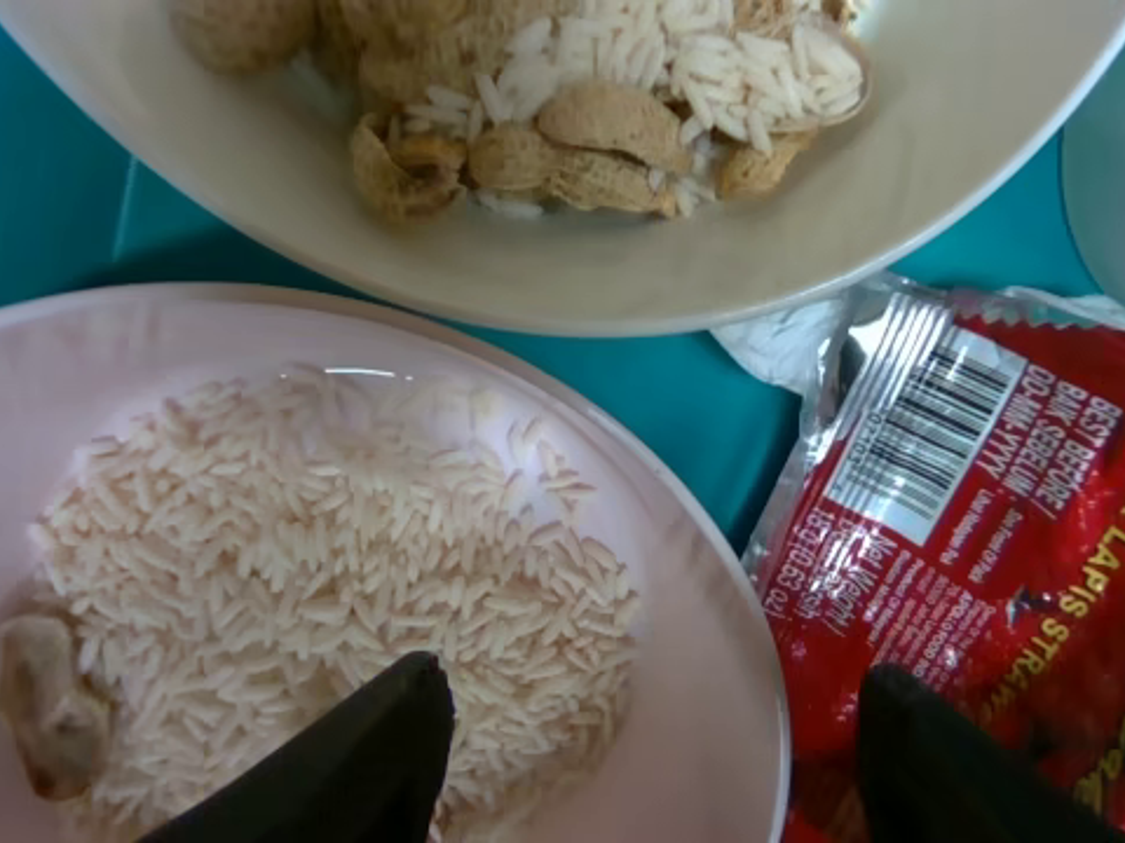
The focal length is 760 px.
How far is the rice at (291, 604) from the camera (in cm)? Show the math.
Physical size ≈ 8.9 cm
Endpoints: (43, 604), (636, 604)
Apparent size = 636 − 43 = 593 px
Distance = focal length × physical size ÷ apparent size = 760 × 8.9 ÷ 593 = 11.4 cm
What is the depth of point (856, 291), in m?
0.12
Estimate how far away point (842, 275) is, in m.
0.08
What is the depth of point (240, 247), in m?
0.11
